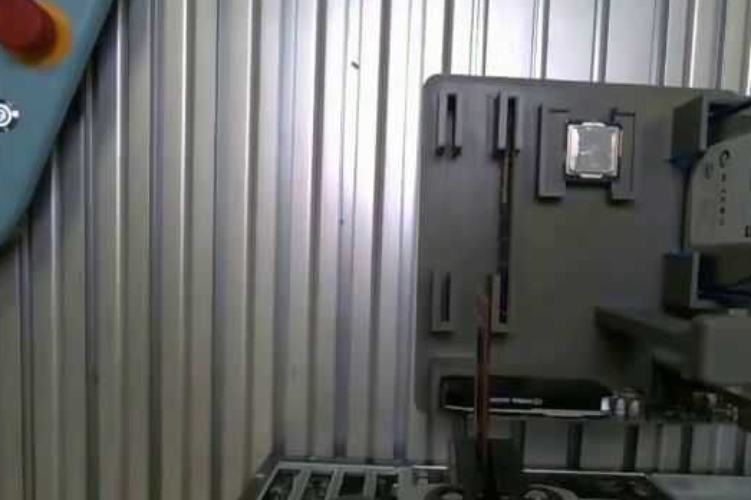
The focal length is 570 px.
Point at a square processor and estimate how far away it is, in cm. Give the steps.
Position in the image: (593, 142)
Edge pixels: (591, 179), (594, 123)
Span in the image = √((594 - 591)² + (179 - 123)²) = 56 px
Real span ≈ 3.4 cm
Depth = focal length × real span / span in the image = 570 × 3.4 / 56 = 34.6 cm
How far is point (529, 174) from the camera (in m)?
0.36
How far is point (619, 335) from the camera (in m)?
0.37
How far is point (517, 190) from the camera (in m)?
0.36
